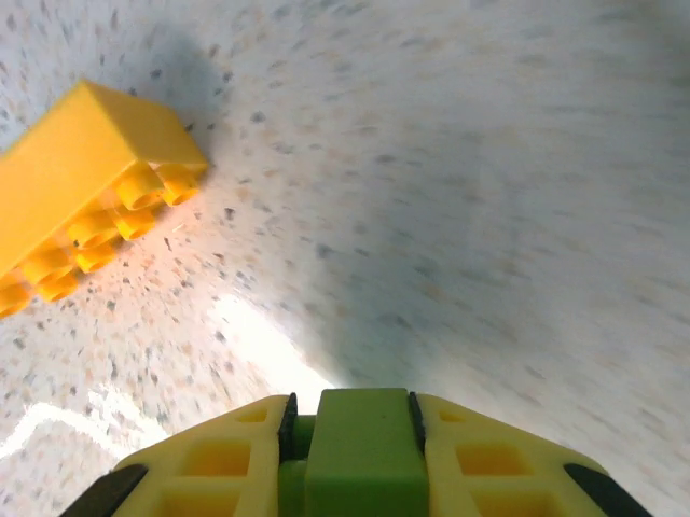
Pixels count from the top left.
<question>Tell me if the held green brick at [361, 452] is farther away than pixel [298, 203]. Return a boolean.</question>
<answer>False</answer>
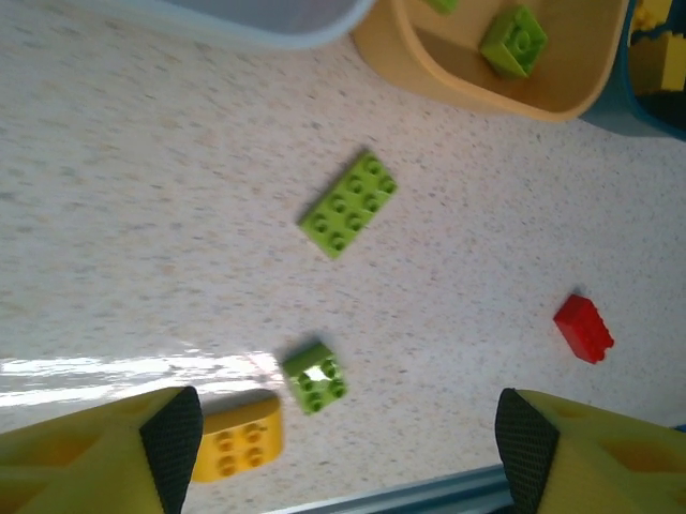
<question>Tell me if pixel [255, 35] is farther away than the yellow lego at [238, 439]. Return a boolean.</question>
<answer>False</answer>
